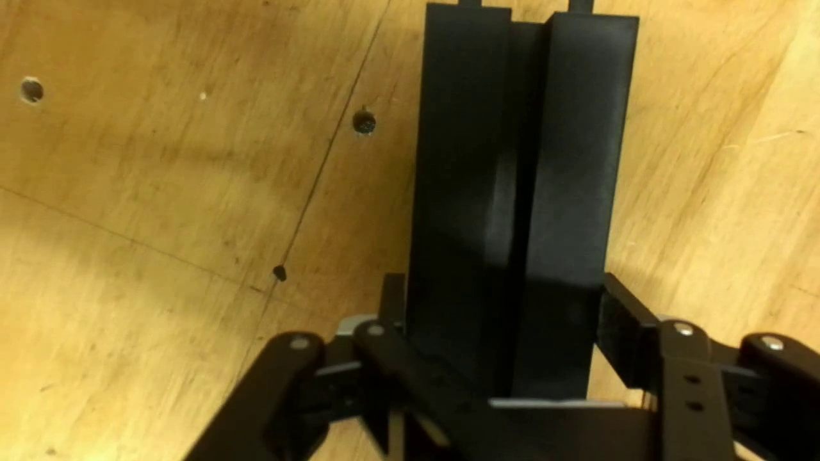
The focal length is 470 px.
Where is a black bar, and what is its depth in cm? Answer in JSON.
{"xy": [590, 50], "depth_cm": 14.4}
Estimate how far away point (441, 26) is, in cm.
14.1
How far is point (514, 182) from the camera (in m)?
0.160
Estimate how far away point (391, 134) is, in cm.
18.9
